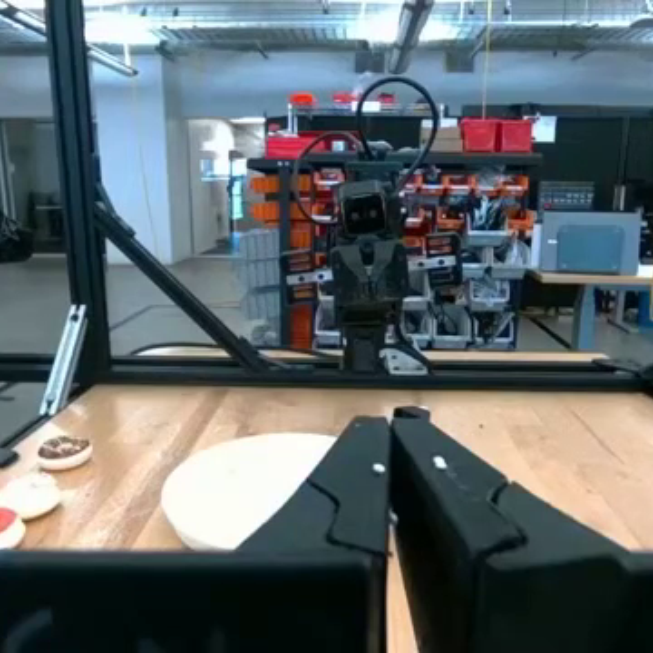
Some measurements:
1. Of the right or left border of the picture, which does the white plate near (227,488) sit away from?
right
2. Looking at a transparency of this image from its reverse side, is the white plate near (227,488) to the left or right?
right
